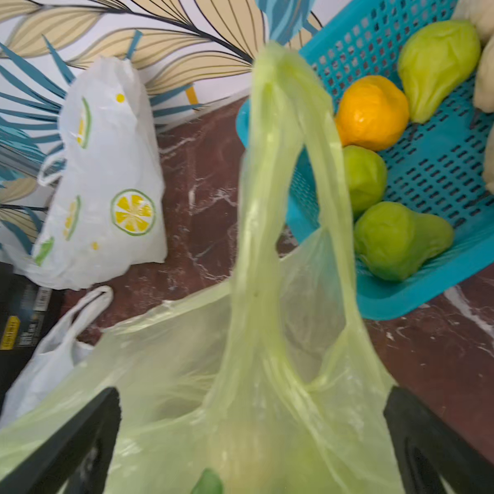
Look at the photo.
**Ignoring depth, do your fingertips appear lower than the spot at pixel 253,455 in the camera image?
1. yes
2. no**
2.

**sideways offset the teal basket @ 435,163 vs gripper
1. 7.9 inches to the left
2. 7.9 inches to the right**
2.

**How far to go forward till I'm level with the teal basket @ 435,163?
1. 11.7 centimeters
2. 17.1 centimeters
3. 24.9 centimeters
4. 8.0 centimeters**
3.

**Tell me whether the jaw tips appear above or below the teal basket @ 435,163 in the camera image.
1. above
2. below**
2.

